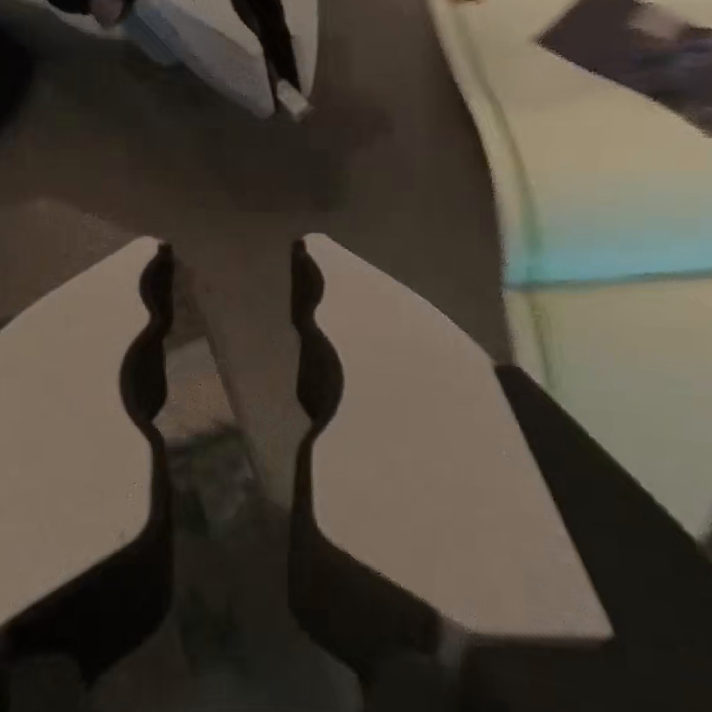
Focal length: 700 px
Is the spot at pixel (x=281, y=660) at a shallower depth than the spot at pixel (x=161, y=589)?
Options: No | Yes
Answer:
No
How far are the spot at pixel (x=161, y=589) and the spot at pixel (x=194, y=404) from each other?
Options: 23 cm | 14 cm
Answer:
14 cm
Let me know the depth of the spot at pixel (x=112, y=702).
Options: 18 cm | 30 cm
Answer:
18 cm
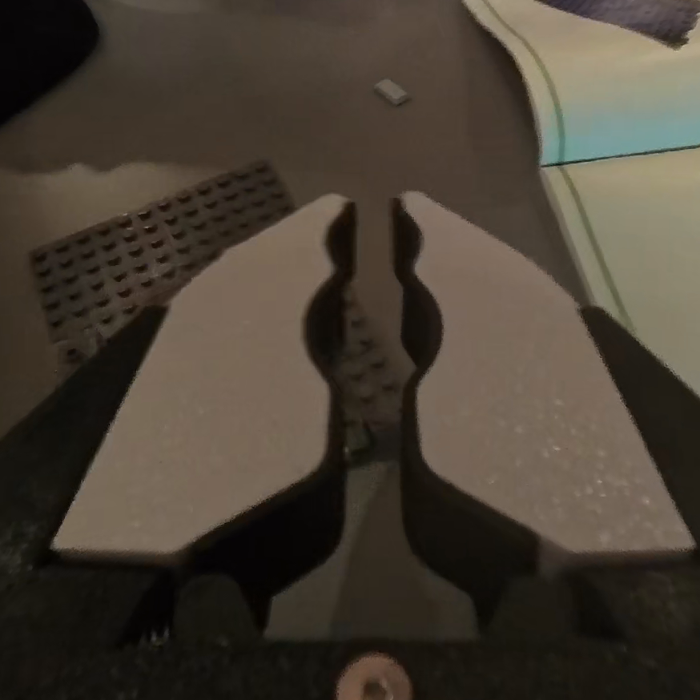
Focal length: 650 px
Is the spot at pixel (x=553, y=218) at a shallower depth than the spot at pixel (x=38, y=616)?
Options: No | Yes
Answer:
No
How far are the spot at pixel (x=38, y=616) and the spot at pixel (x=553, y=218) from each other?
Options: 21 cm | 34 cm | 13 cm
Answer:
21 cm
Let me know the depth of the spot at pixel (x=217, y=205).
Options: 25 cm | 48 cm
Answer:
25 cm
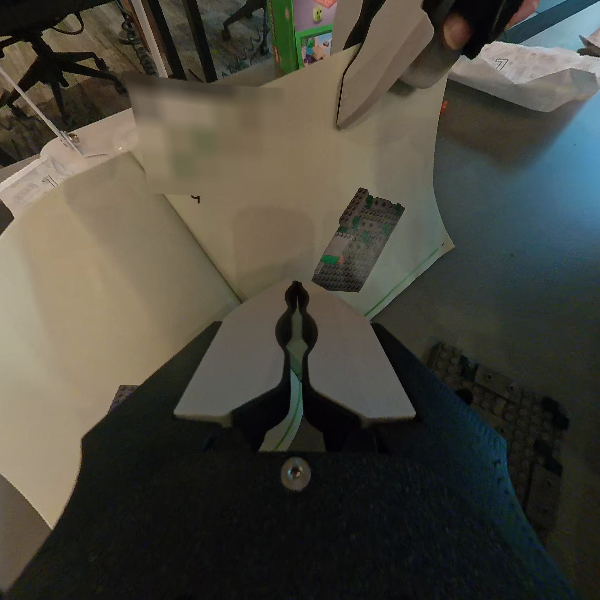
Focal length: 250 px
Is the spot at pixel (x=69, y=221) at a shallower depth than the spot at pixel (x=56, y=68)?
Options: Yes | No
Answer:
Yes
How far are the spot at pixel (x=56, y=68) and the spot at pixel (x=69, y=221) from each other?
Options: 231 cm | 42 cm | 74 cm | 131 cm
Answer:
231 cm
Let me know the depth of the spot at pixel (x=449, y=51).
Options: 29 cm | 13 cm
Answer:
13 cm
